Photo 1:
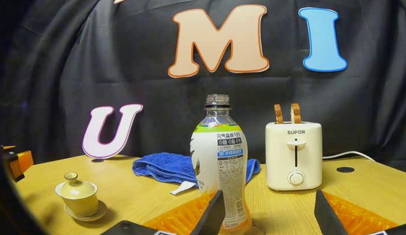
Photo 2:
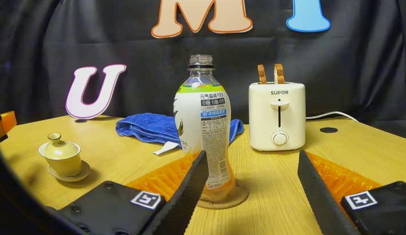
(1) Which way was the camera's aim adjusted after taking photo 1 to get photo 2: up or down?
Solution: down
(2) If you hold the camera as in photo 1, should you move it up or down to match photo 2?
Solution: down
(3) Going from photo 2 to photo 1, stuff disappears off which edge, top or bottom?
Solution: bottom
